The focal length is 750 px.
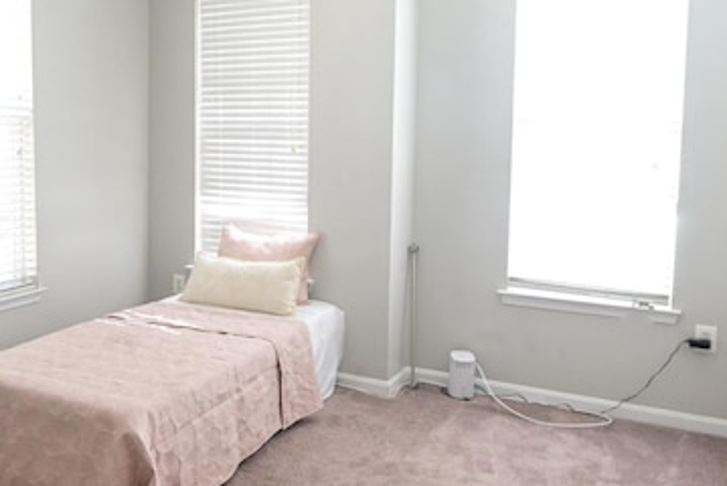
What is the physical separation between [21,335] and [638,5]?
3.40 m

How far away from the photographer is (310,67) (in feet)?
13.2

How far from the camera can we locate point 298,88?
4075mm

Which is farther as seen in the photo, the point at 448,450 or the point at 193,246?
the point at 193,246

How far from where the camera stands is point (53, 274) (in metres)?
3.80

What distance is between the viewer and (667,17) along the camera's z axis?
12.0 ft

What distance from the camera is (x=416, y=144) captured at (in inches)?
163

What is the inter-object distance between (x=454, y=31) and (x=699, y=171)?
1340 mm

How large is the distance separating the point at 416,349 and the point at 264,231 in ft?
3.50

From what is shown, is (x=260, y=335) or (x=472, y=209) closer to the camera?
(x=260, y=335)

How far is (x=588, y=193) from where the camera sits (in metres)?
3.87

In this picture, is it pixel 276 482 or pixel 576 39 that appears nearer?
pixel 276 482

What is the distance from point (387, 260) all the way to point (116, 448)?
190cm

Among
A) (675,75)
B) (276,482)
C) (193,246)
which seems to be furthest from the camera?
(193,246)

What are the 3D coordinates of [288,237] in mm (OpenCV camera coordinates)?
(-417, -29, 4105)

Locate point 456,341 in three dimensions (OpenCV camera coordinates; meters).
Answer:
(0.49, 0.52, 4.20)

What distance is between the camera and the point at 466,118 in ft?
13.2

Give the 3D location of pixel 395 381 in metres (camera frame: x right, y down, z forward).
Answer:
(0.16, 0.74, 4.13)

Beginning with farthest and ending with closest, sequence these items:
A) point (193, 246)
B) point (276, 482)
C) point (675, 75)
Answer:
1. point (193, 246)
2. point (675, 75)
3. point (276, 482)

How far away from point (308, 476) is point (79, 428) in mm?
1002

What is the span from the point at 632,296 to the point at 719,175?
0.68 meters

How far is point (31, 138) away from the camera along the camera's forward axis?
11.7 feet

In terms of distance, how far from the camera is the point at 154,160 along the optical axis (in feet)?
14.7
